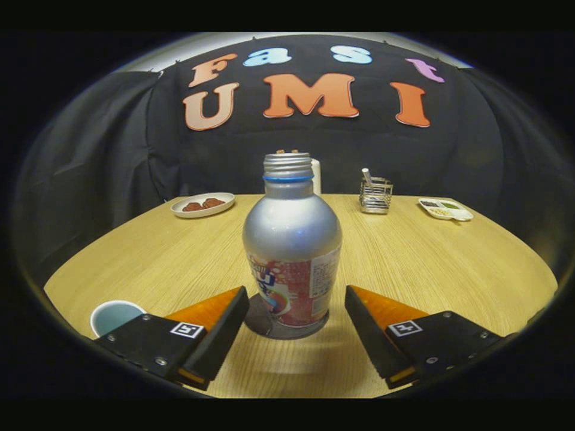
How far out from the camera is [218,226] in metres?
0.470

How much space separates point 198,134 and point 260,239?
3.075ft

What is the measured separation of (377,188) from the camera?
18.41 inches

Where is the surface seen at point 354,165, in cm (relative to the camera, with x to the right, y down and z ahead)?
(26.7, -23.0, 71.2)

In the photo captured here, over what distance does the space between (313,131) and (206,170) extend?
54.2 cm

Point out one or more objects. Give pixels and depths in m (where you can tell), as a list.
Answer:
- cup (113, 315)
- dark coaster (262, 323): 0.181 m
- bottle (291, 245): 0.113 m
- table (441, 269): 0.230 m

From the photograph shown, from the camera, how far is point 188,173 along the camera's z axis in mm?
893

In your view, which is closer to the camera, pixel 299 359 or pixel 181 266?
pixel 299 359

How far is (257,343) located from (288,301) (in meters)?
0.081

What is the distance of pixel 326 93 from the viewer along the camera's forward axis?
2.030 feet

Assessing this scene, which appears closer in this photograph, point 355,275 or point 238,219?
point 355,275

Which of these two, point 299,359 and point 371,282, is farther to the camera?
point 371,282

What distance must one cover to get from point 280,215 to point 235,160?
78.3 cm

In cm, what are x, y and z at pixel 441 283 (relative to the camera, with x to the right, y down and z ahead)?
(23.2, 11.6, 20.0)

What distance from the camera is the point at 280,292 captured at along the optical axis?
0.135m

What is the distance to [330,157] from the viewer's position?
28.46 inches

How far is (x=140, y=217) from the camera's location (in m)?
0.574

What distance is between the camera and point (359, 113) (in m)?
0.626
